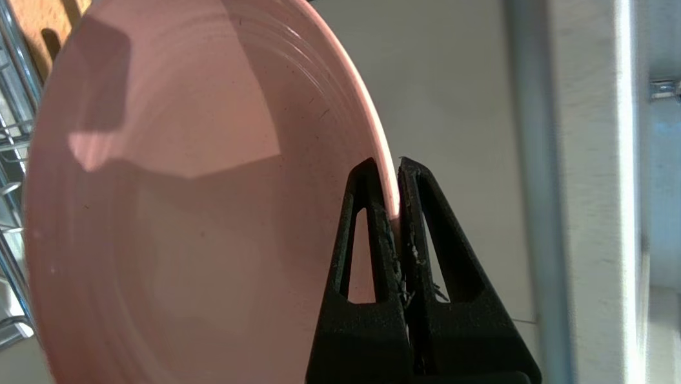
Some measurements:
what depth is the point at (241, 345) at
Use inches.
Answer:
Somewhere near 7.2in.
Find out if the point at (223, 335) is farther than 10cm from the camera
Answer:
Yes
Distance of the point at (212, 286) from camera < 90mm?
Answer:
No
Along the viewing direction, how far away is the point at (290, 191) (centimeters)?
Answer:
Roughly 16.4cm.
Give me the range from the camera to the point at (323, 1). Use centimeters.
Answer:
It's 37.7cm away.
